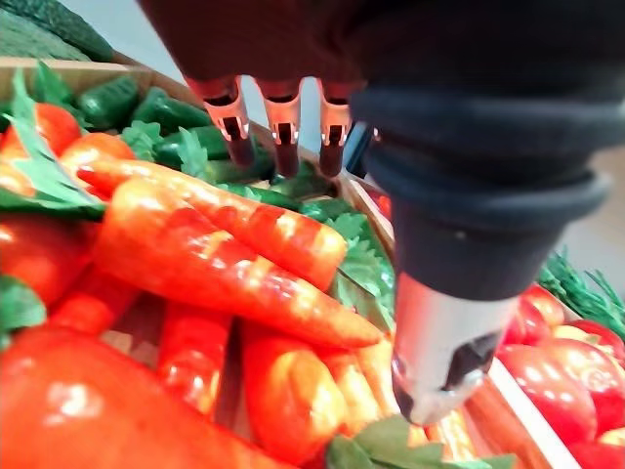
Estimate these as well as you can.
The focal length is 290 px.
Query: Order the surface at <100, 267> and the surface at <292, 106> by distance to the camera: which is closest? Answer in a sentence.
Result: Of the surface at <100, 267> and the surface at <292, 106>, the lower depth value goes to the surface at <100, 267>.
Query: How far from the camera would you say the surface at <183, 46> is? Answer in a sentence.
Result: The surface at <183, 46> has a depth from the camera of 8.0 centimeters.
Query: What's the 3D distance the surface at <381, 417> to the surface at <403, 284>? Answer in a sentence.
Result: The straight-line distance between the surface at <381, 417> and the surface at <403, 284> is 7.7 centimeters.
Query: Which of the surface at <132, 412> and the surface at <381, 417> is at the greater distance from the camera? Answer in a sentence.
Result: Comparing the surface at <381, 417> and the surface at <132, 412>, the more distant object is the surface at <381, 417>.
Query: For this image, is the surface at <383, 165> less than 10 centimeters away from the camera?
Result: Yes.
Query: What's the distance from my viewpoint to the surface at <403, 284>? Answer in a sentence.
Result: The distance from the camera to the surface at <403, 284> is 7.3 centimeters.
